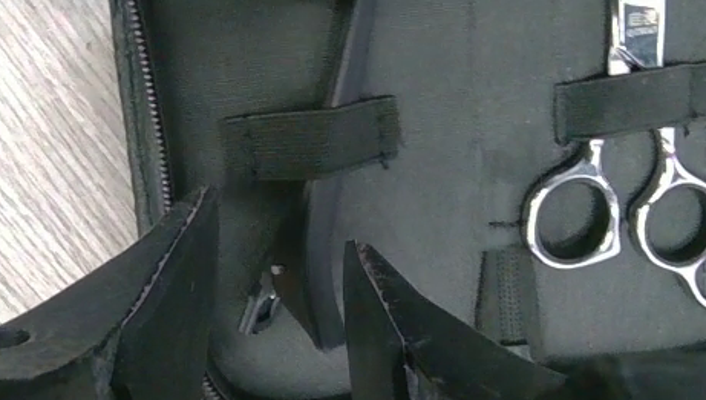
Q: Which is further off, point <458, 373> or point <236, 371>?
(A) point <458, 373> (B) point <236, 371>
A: B
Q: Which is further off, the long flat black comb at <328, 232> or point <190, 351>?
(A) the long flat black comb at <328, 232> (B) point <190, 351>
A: A
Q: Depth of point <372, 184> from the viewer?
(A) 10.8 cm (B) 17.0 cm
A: B
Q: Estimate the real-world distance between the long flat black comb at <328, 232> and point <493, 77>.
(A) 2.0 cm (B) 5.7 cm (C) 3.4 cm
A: B
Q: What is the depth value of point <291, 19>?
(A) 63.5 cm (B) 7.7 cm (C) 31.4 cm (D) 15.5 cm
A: D
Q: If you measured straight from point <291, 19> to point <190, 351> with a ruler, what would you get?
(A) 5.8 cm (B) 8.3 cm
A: B
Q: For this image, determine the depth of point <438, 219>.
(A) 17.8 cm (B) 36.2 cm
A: A
